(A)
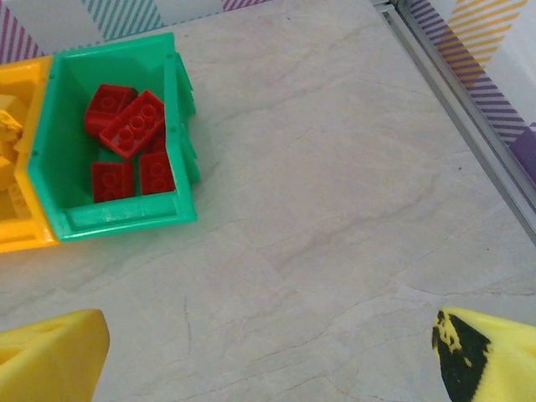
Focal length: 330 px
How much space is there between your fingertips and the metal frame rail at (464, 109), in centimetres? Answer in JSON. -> {"result_cm": 37}
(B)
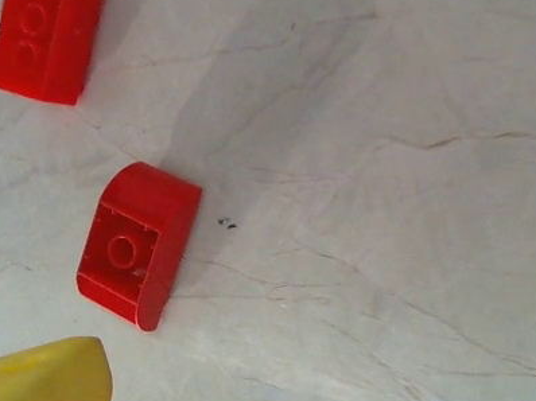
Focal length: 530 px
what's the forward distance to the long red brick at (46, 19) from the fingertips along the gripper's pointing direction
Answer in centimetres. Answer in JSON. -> {"result_cm": 15}
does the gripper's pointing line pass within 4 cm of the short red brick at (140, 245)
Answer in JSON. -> {"result": false}
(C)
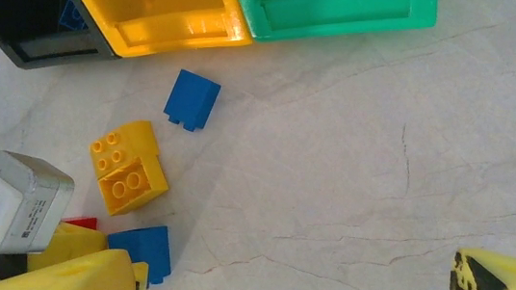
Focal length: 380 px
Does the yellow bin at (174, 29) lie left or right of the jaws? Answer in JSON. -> {"result": "left"}
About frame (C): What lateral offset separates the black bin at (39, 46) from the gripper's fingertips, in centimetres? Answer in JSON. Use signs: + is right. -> {"right_cm": -22}
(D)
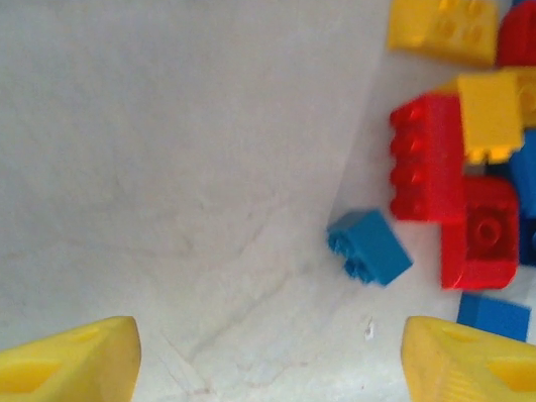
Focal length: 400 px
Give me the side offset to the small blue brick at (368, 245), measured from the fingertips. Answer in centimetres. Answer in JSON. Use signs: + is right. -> {"right_cm": 5}
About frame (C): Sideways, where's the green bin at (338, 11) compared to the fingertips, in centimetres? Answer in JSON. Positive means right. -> {"right_cm": 3}
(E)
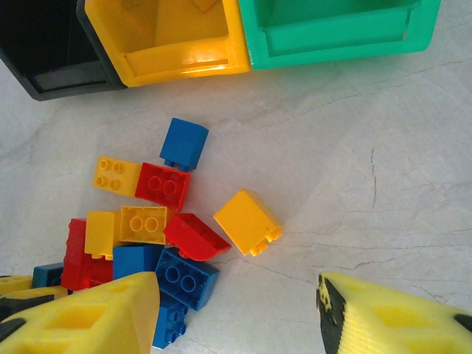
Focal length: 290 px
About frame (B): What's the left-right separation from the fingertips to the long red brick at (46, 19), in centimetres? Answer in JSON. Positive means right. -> {"right_cm": -12}
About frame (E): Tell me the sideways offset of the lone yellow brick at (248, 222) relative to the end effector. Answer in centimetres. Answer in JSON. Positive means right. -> {"right_cm": 1}
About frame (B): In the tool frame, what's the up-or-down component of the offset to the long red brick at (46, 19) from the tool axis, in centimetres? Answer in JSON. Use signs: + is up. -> {"up_cm": 3}
